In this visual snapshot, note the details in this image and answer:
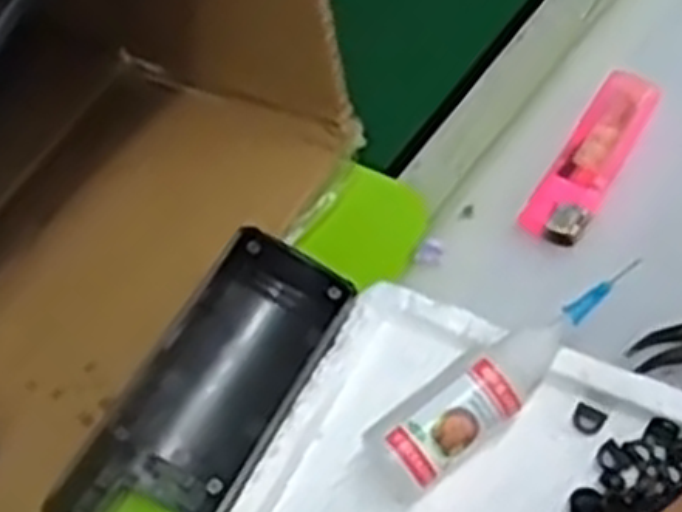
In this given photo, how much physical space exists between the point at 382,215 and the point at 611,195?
8.3 cm

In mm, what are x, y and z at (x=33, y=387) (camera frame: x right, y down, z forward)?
(-98, 42, 398)

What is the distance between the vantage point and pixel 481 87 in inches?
18.23

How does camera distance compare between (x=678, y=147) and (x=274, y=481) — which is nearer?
(x=274, y=481)

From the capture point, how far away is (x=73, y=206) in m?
0.441

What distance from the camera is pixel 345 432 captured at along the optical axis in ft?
1.216

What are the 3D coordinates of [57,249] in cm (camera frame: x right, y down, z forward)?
(-9.9, -0.3, 43.1)

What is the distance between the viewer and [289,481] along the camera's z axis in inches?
14.32

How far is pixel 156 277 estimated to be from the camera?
42.0 cm

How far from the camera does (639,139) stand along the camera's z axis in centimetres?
42.2

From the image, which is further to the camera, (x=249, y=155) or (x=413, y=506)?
(x=249, y=155)

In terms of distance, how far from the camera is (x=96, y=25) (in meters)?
0.467

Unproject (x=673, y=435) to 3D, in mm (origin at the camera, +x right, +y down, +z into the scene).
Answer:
(101, 55, 351)

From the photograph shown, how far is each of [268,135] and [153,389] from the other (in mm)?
106

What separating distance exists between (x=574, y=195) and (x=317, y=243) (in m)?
0.093

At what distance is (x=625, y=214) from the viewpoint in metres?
0.407

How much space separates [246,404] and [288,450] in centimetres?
3.1

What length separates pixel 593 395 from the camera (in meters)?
0.361

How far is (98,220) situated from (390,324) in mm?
121

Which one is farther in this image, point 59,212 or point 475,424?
point 59,212
